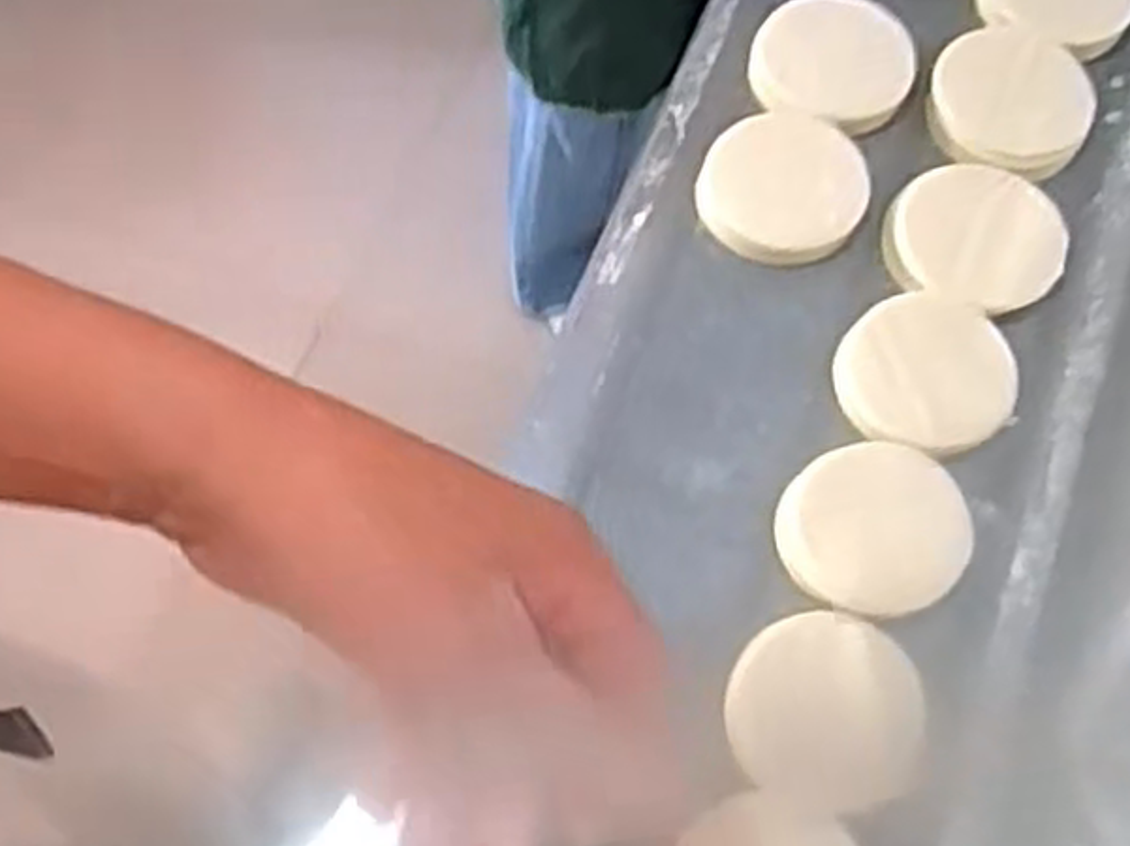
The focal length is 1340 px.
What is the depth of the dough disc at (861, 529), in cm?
63.7
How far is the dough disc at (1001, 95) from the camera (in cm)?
73.3
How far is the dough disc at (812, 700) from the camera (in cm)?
60.2
